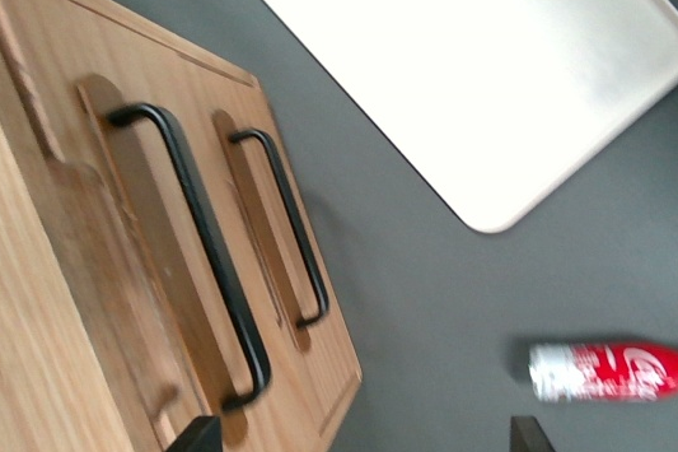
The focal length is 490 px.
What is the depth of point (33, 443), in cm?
21.3
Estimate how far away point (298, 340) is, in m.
0.410
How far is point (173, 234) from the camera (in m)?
0.277
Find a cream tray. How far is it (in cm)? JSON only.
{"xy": [487, 51], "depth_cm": 47.6}
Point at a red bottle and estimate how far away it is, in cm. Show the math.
Position in the image: (634, 372)
Edges: (634, 341), (635, 400)
Apparent size = √((635 − 634)² + (400 − 341)²) = 59 px
Physical size ≈ 5.7 cm
Depth = focal length × physical size ÷ apparent size = 490 × 5.7 ÷ 59 = 47.3 cm
